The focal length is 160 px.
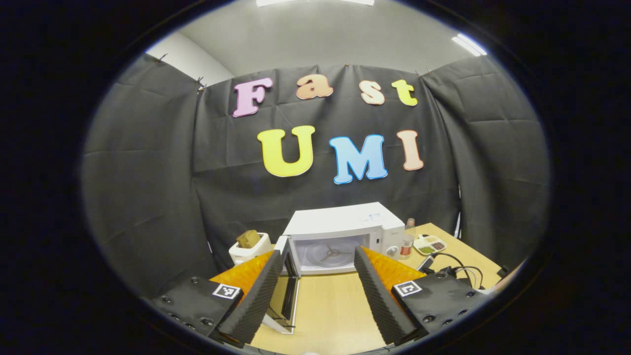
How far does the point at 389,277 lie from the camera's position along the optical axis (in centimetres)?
7.9

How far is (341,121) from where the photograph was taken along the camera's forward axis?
96.2 cm

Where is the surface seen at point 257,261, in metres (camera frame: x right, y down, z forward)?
(-0.049, 0.079, 0.112)

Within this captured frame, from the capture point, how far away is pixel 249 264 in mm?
105

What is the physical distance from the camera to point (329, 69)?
0.975 metres

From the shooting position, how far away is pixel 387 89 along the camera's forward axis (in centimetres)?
98.7

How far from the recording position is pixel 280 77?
3.183ft

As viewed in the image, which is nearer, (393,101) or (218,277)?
(218,277)

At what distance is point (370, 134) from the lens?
0.974 m

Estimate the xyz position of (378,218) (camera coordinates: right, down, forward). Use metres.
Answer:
(0.250, 0.171, 0.566)

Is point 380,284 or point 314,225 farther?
point 314,225

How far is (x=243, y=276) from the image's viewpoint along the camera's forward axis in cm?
8.4

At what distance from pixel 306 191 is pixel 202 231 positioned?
77.0 cm

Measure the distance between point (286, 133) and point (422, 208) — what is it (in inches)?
44.82

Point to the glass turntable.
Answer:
(329, 254)

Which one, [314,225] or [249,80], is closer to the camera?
[314,225]

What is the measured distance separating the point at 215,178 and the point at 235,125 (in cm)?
42.2

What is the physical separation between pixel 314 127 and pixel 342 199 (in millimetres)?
546
